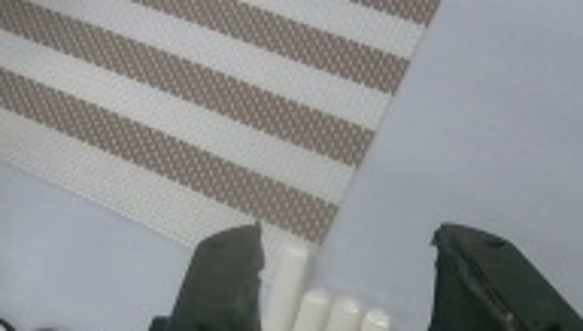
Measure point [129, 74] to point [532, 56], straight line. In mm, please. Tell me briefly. Roughly 113 mm in a straight line.
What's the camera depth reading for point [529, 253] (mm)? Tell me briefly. Close to 161 mm.
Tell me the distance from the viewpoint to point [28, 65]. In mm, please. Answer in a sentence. I'd say 202 mm.
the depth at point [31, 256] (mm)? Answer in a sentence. The depth is 180 mm.
